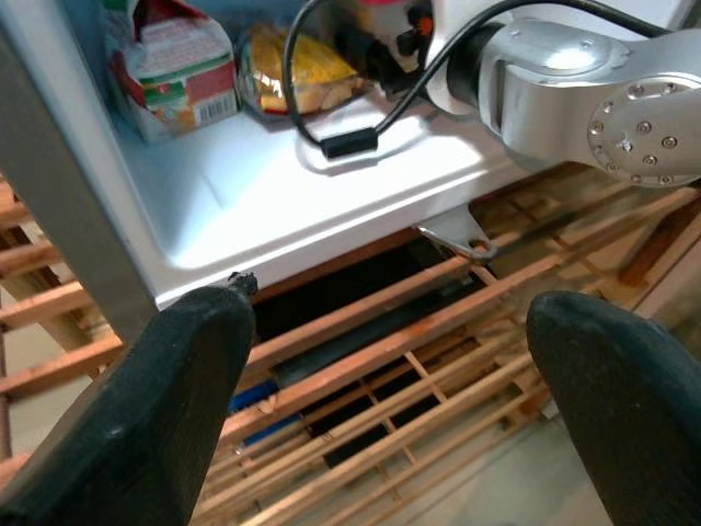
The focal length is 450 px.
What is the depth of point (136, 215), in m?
0.180
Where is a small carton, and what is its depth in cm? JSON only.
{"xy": [171, 70], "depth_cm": 25.7}
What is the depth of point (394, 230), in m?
0.277
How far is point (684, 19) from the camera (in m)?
0.298
